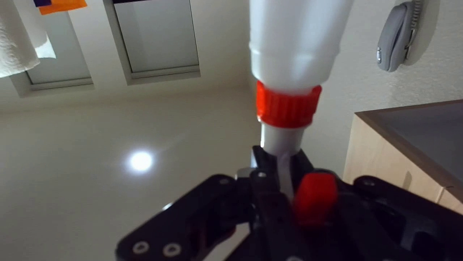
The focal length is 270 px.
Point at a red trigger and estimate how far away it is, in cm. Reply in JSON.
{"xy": [314, 199], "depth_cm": 10.5}
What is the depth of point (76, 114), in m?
4.21
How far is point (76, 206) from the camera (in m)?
2.76
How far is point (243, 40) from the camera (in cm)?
428.7
